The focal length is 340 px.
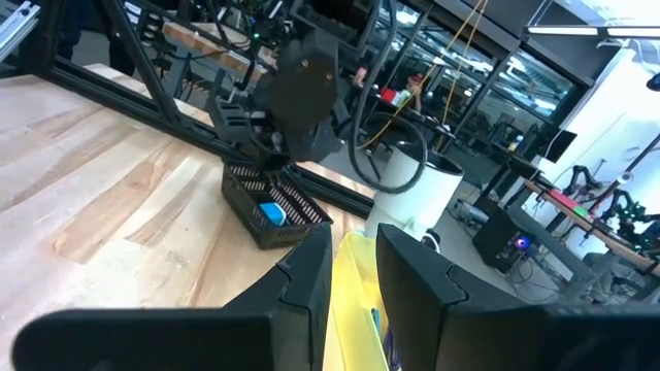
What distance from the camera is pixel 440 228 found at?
326.4cm

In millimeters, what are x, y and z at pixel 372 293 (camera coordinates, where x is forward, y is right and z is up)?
(471, 61, -151)

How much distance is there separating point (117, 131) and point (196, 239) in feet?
0.837

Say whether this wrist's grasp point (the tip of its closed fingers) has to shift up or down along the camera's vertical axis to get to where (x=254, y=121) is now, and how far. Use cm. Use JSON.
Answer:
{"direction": "up", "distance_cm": 9.2}

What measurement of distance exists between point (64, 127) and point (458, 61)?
13.982 feet

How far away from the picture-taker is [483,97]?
13.672ft

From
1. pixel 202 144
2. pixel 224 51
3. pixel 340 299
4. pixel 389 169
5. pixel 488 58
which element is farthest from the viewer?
pixel 488 58

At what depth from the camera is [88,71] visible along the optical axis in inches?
23.16

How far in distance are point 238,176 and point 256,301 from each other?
1.545ft

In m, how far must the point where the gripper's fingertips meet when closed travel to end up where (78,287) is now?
0.287

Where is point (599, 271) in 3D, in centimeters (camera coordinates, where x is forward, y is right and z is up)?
(263.3, 214.2, -68.5)

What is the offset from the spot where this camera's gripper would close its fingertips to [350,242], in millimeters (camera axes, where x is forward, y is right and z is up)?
(337, 17, -58)

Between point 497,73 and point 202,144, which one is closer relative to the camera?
point 202,144

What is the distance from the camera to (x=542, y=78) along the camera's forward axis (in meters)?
4.116

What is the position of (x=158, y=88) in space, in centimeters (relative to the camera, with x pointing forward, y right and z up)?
(55.4, -28.3, 16.1)

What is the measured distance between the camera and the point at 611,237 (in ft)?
8.496

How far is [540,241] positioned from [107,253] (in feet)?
11.181

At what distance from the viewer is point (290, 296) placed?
0.205ft

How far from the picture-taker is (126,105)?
22.36 inches

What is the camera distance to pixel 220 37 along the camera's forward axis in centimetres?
159.8

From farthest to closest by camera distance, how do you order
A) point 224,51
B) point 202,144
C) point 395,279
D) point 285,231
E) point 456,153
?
point 456,153
point 224,51
point 202,144
point 285,231
point 395,279

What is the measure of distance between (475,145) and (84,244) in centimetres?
463.4

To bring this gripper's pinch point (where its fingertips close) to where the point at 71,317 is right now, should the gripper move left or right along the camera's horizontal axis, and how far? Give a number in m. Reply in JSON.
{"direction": "left", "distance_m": 0.037}

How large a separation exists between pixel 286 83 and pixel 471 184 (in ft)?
15.257

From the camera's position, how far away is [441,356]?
0.208 feet

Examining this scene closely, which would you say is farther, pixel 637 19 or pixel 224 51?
pixel 637 19
